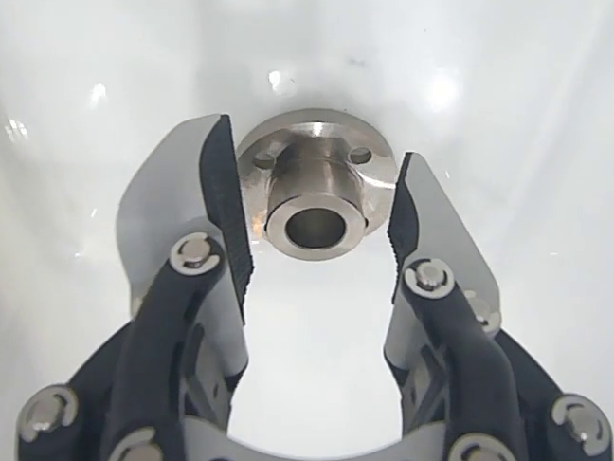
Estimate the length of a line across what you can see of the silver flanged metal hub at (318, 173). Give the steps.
Physical span ≈ 4.8 cm
Edge pixels: (309, 109), (331, 258)
Span in the image = √((331 - 309)² + (258 - 109)²) = 151 px
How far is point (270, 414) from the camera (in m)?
0.270
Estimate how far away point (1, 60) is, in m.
0.124
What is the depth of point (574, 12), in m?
0.123
